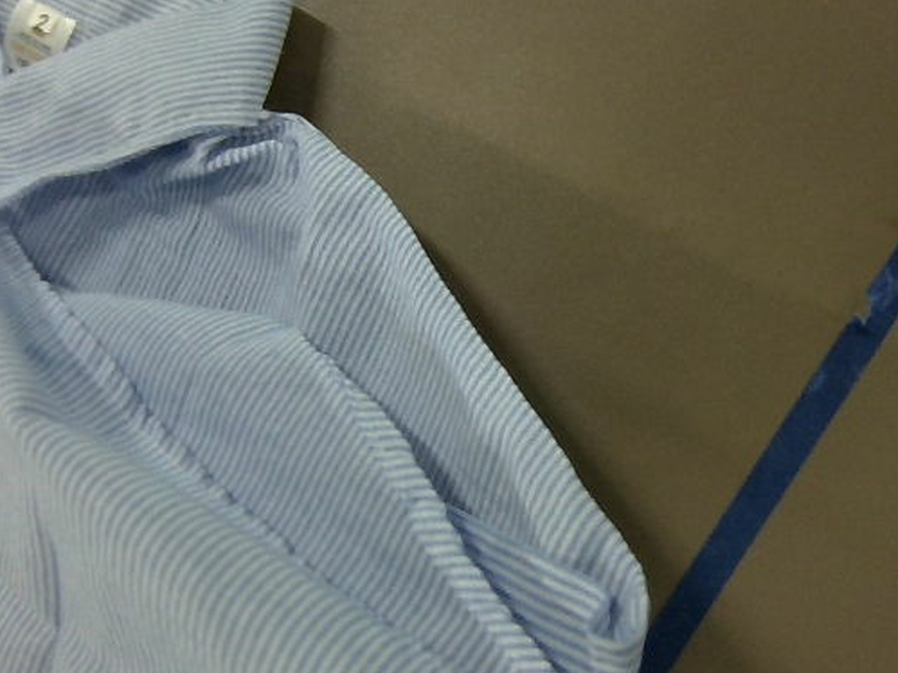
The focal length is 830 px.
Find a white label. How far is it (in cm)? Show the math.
Location: (42, 29)
Endpoints: (20, 66), (50, 7)
Span in pixels = sqrt((50 - 20)^2 + (66 - 7)^2) = 66 px
Real span ≈ 2.1 cm
Distance = focal length * real span / span in pixels = 830 * 2.1 / 66 = 26.4 cm
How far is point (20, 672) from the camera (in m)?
0.23
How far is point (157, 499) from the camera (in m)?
0.20
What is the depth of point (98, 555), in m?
0.20
